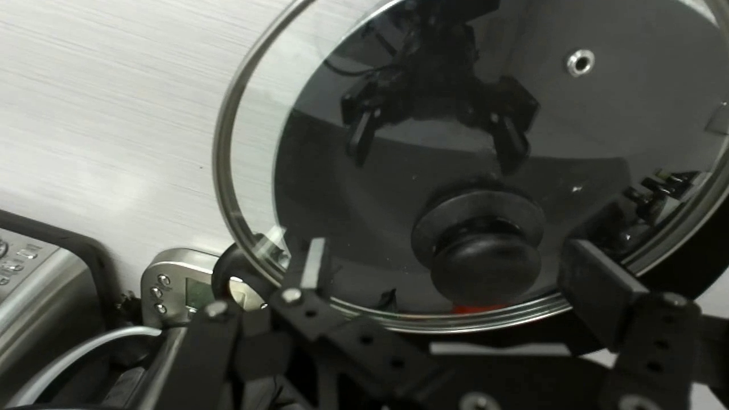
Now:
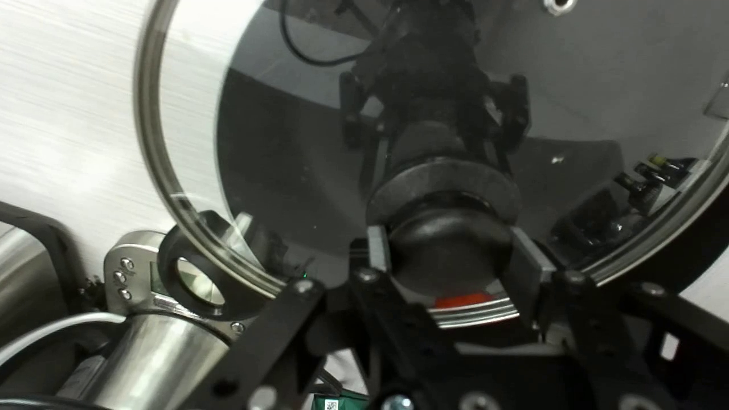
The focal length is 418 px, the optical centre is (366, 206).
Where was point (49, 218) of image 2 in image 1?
[88, 238]
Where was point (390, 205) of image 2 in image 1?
[435, 230]
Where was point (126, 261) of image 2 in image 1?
[163, 277]
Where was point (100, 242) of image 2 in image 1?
[136, 260]
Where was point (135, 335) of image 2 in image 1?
[171, 347]
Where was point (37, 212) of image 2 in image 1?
[77, 232]
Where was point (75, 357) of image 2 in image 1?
[109, 369]
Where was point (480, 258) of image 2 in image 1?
[516, 279]
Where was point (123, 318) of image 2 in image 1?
[159, 331]
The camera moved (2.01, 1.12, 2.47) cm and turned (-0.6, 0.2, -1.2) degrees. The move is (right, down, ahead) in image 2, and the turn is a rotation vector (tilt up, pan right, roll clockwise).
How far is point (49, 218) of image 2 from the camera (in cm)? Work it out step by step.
In image 1: (88, 238)
Lens distortion: small
Corrected for the turn = (88, 238) rotated by (0.6, -0.2, 1.2) degrees = (86, 228)
Shift in x = 86 − 49 = 37 px
Pixels from centre = 86 − 366 = -280 px
Depth = (focal length × move right − pixels from centre × move ahead) ÷ shift = (418 × 2.01 − (-280) × 2.47) ÷ 37 = (840.18 − (-691.6)) ÷ 37 = 1531.78 ÷ 37 = 41.4 cm
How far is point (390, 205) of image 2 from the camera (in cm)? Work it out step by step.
In image 1: (435, 230)
Lens distortion: small
Corrected for the turn = (435, 230) rotated by (0.6, -0.2, 1.2) degrees = (433, 227)
Shift in x = 433 − 390 = 43 px
Pixels from centre = 433 − 366 = 67 px
Depth = (focal length × move right − pixels from centre × move ahead) ÷ shift = (418 × 2.01 − 67 × 2.47) ÷ 43 = (840.18 − 165.49) ÷ 43 = 674.69 ÷ 43 = 15.7 cm
